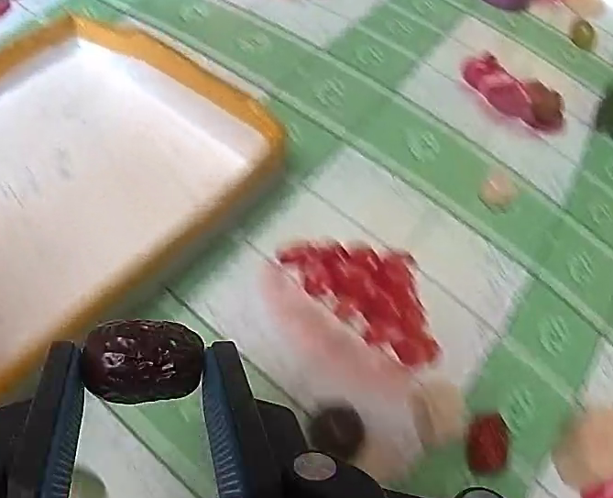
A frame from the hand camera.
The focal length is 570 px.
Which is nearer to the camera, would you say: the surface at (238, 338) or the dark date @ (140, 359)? dark date @ (140, 359)
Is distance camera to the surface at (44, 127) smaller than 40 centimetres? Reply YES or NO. YES
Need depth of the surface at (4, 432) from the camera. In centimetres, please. 8.2
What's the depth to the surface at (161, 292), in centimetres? 26.5
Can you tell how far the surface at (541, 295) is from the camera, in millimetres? 299
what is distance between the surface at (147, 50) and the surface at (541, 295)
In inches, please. 10.5
